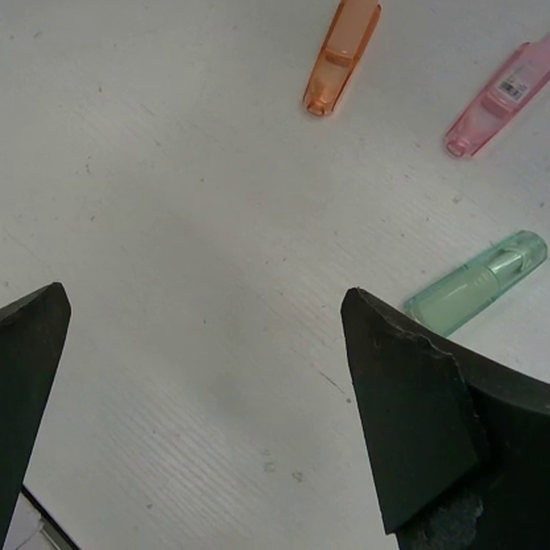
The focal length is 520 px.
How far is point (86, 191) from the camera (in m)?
0.327
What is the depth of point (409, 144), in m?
0.312
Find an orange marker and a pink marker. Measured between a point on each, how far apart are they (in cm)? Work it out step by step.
Orange marker: pixel (359, 12), depth: about 32.4 cm
Pink marker: pixel (529, 69), depth: about 30.3 cm
Offset in the image plane: about 10.5 cm
Depth offset = 32.4 - 30.3 = 2.1 cm
Straight-line distance = sqrt(offset in the image plane^2 + depth offset^2) = sqrt(10.5^2 + 2.1^2) = 10.7 cm
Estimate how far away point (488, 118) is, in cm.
30.1
